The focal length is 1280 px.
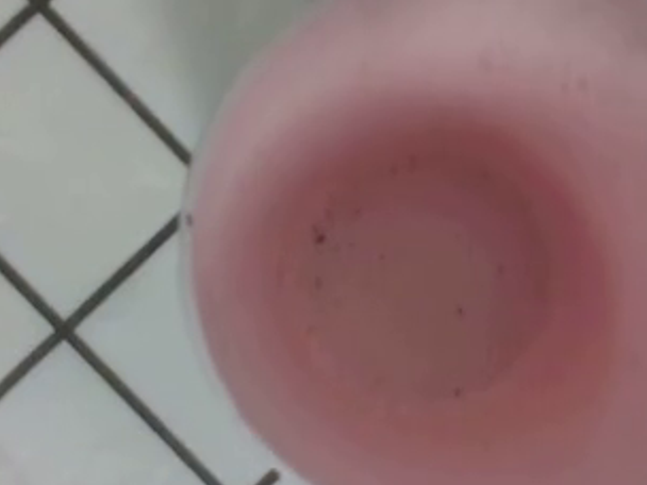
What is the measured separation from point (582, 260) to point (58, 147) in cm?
11.9

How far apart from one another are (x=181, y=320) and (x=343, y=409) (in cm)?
4.2

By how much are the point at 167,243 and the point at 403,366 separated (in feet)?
0.198

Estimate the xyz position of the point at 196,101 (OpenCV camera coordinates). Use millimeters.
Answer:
(-28, -32, 292)

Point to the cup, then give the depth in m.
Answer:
[482,245], 0.286 m

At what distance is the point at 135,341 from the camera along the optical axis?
28.9 centimetres

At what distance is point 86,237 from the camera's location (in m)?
0.290

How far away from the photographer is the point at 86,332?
0.290 m

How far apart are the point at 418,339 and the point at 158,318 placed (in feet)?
0.193

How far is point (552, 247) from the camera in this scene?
0.281m

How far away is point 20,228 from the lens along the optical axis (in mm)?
291

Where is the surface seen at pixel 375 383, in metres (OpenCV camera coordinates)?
(0.012, 0.032, 0.285)

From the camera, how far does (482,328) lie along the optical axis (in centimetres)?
28.7

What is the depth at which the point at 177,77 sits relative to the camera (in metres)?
0.291

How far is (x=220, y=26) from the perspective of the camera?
291 mm
